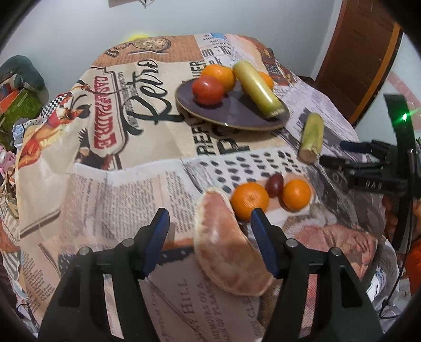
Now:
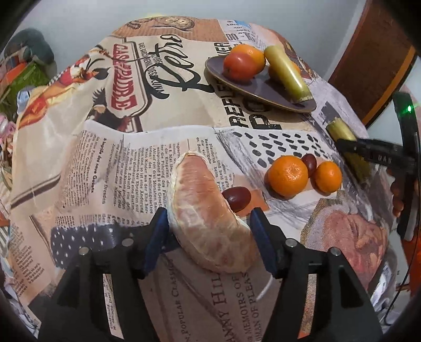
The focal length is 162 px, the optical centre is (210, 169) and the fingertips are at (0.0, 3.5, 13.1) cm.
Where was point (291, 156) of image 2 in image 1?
[252, 182]
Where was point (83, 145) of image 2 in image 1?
[74, 187]
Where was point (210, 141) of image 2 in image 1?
[178, 173]
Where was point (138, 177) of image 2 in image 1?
[120, 211]
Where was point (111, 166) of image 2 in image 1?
[98, 204]
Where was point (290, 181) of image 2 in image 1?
[247, 208]
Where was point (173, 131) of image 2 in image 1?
[146, 168]
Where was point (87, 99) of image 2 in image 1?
[74, 140]
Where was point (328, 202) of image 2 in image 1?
[298, 219]
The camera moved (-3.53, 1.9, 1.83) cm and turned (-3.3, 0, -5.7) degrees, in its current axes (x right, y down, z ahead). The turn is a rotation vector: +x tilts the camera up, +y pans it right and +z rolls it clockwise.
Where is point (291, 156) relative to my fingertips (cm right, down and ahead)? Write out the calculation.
Same point in image 1: (252, 182)
Lens distortion: too large to triangulate
Depth by eye ≈ 13.4 cm
Right of the camera ≈ 7.3 cm
Down from the camera ≈ -1.2 cm
From the fingertips = (right, down, depth) - fingertips = (7.3, -1.2, 13.4) - (0.0, 3.5, 13.1) = (7.3, -4.7, 0.3) cm
Between the fingers? no
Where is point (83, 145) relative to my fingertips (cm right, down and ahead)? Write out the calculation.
Same point in image 1: (74, 187)
Lens distortion: too large to triangulate
Depth by eye ≈ 11.5 cm
Right of the camera ≈ -11.8 cm
Down from the camera ≈ -2.2 cm
From the fingertips = (right, down, depth) - fingertips = (-11.8, -2.2, 11.5) - (0.0, 3.5, 13.1) = (-11.8, -5.7, -1.6) cm
Between the fingers? no
